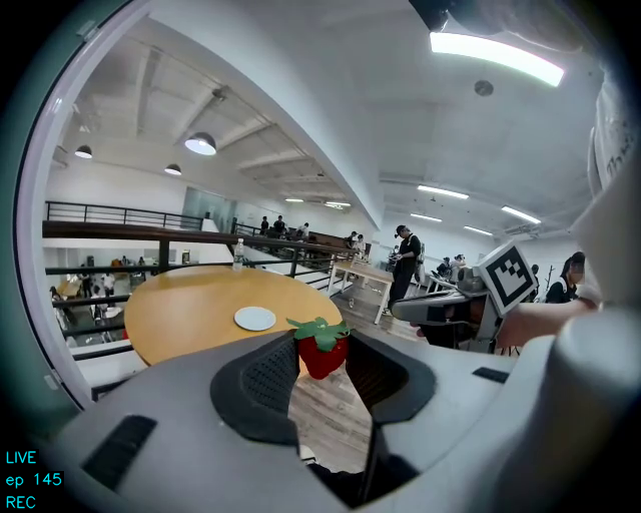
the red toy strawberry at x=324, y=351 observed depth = 0.09 m
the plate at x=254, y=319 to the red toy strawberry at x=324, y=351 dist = 0.52 m
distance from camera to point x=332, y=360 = 0.09 m
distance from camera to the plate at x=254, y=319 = 0.51 m
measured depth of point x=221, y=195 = 5.27 m
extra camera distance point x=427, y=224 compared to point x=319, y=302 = 4.71 m
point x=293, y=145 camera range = 3.81 m
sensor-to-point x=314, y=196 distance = 6.51 m
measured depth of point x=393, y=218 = 6.04 m
